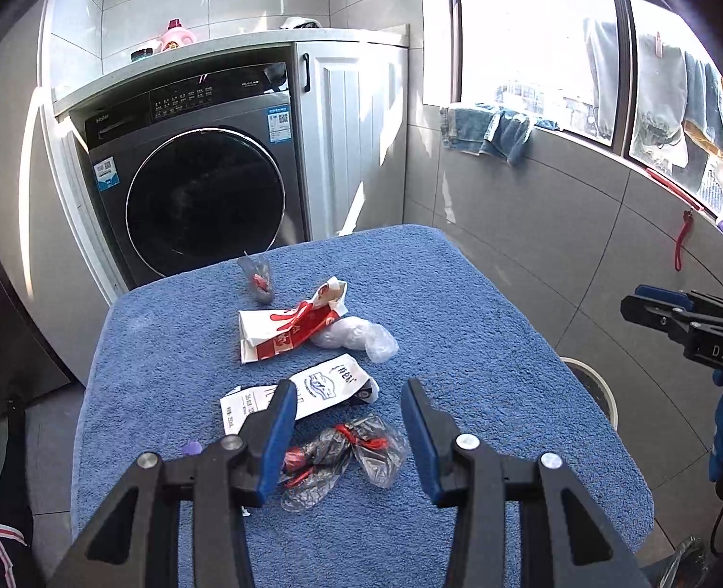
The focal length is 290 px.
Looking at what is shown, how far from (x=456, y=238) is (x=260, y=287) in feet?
2.61

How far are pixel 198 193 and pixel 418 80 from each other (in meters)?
0.79

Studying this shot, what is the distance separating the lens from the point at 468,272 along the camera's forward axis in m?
0.42

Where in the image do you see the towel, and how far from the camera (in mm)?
(473,322), 341 mm

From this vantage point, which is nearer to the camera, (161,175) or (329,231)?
(161,175)

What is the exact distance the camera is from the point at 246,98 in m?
0.61

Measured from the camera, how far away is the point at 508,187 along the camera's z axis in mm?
698

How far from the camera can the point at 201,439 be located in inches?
8.67

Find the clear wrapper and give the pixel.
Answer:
(342, 454)

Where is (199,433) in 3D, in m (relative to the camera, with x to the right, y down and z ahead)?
(-0.154, 0.131, 0.225)

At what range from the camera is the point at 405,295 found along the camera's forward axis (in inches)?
14.82

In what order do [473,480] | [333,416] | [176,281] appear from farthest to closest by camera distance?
[176,281], [333,416], [473,480]

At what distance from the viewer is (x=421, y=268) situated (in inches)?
16.71

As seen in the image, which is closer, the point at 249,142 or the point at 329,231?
the point at 249,142

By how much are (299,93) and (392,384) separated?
82.4cm

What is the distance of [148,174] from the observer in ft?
1.87

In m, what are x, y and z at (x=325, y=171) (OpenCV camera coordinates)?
(-0.114, -0.402, 0.902)

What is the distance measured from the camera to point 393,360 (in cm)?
30.0

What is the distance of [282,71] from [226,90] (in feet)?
0.56
